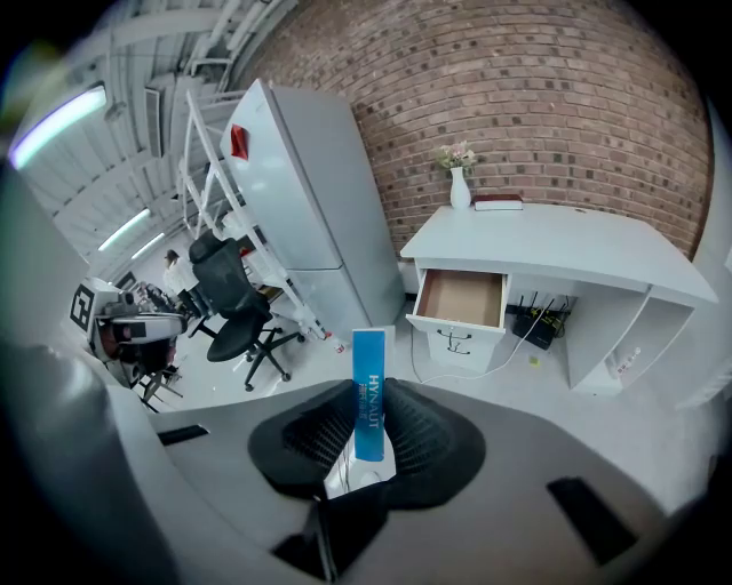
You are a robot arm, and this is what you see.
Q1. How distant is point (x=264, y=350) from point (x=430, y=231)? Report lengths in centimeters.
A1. 151.4

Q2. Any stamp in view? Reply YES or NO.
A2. NO

